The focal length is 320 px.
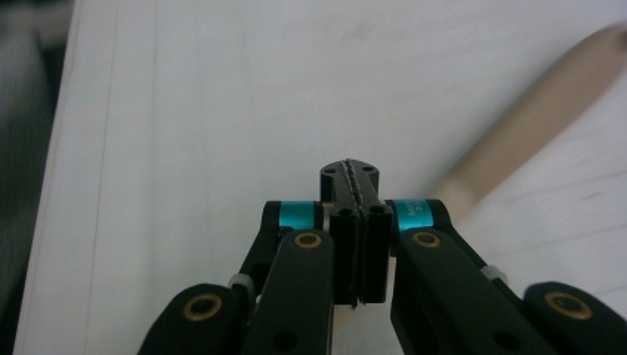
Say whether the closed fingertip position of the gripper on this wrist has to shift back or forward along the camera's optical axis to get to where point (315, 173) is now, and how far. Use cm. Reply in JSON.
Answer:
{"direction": "forward", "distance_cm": 3.2}

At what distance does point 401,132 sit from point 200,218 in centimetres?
9.9

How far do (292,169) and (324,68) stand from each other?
0.208 feet

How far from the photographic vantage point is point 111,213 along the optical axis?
0.144 metres

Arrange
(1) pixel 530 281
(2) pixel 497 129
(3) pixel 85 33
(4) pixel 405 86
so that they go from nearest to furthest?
(1) pixel 530 281 < (2) pixel 497 129 < (4) pixel 405 86 < (3) pixel 85 33

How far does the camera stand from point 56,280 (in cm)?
13.1

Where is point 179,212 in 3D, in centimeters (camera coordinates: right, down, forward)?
(-5.9, 1.6, 14.1)

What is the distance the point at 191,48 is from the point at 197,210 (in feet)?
0.345

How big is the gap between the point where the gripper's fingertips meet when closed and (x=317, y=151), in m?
0.042

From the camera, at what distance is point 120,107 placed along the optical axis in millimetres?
173

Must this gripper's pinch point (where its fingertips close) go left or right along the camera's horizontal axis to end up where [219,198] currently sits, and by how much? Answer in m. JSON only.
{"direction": "left", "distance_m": 0.050}

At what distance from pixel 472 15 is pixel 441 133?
0.289 ft

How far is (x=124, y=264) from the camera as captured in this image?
132 mm

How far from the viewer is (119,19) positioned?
0.207 metres

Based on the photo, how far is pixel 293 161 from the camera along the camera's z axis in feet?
0.485

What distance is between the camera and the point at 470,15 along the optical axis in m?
0.185

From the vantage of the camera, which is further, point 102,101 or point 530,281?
point 102,101

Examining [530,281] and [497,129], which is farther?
[497,129]

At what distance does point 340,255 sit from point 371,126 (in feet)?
0.304

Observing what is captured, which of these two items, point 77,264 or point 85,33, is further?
point 85,33

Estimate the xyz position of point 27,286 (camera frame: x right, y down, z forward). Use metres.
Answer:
(-0.118, 0.045, 0.132)

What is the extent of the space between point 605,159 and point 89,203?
0.756 feet

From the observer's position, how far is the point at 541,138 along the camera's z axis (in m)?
0.139

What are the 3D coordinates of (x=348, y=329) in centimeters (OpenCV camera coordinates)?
(1.2, 5.3, 11.2)

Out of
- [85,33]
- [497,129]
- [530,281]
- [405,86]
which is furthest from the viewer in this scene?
[85,33]

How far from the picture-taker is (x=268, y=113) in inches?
6.38

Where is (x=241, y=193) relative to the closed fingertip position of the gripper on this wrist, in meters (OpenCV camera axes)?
(-0.041, 0.001, 0.030)
